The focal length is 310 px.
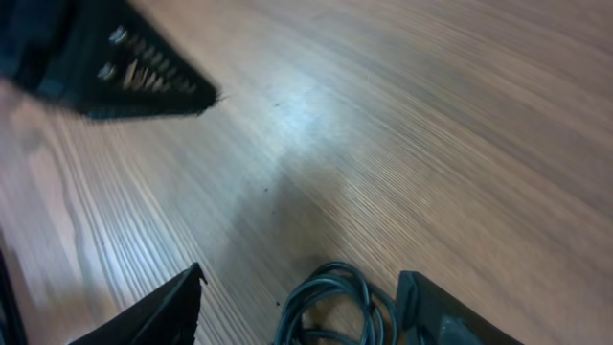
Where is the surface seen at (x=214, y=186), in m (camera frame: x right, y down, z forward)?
(-0.103, 0.017, 0.358)

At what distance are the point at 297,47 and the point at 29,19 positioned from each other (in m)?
0.294

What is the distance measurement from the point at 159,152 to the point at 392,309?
0.328 m

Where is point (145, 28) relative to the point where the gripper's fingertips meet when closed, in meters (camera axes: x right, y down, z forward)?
(-0.087, -0.114, 0.075)

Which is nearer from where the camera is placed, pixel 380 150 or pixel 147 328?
pixel 147 328

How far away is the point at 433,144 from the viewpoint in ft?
0.991

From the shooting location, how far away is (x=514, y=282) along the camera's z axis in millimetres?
244

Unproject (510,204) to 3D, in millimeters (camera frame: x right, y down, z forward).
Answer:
(177, 28, 264)

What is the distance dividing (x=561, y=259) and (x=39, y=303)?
0.545 metres

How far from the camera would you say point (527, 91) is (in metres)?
0.294

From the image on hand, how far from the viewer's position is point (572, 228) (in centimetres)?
24.6

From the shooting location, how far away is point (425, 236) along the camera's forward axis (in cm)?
27.5

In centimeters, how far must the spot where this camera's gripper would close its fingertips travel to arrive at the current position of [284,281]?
21.4

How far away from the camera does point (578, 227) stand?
0.803 ft

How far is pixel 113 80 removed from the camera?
16.5 centimetres

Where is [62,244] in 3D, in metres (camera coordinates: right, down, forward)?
(-0.308, 0.093, 0.394)

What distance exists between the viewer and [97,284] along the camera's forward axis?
357mm

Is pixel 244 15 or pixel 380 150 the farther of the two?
pixel 244 15

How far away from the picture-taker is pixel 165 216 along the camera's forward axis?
36.3 cm

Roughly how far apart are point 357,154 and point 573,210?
185 mm

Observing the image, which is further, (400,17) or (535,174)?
(400,17)

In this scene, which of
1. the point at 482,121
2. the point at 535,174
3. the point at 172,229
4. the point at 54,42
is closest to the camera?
the point at 54,42

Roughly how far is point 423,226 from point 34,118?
0.615 meters

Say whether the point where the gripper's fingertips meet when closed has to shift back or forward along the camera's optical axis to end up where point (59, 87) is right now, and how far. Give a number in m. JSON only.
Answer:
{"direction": "forward", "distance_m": 0.056}

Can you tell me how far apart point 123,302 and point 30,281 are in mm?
155

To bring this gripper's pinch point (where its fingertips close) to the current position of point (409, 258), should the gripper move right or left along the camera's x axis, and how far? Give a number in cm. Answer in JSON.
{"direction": "right", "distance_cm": 9.3}

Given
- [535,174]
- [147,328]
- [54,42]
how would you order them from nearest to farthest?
[147,328], [54,42], [535,174]
